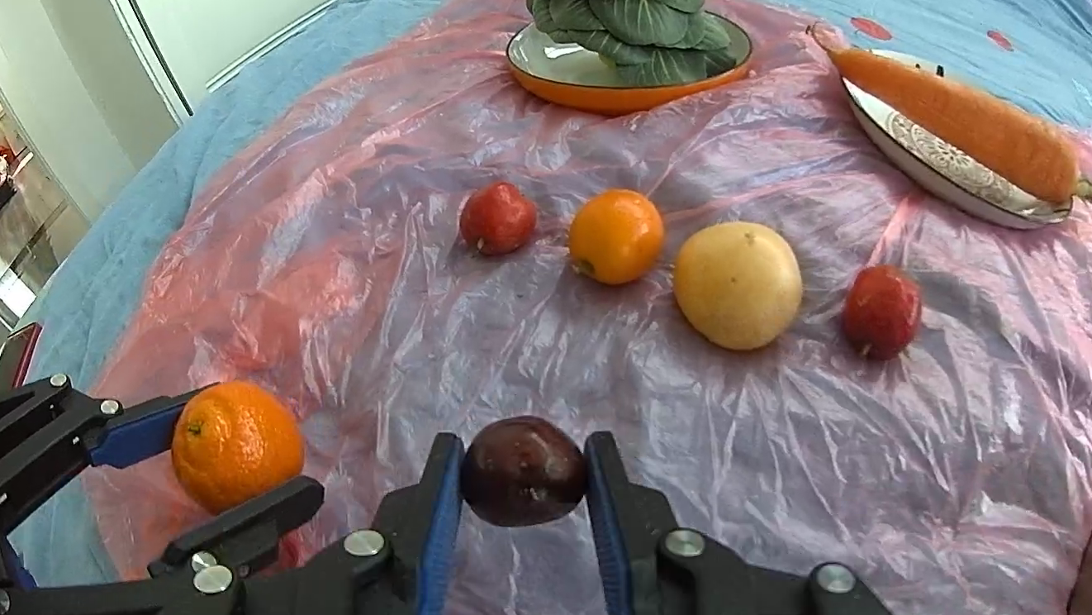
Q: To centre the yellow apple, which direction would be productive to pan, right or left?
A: right
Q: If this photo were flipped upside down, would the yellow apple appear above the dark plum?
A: no
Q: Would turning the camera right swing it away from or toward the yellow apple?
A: toward
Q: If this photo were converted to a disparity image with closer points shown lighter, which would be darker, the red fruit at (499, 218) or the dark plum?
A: the red fruit
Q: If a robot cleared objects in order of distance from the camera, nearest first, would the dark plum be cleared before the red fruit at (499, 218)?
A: yes
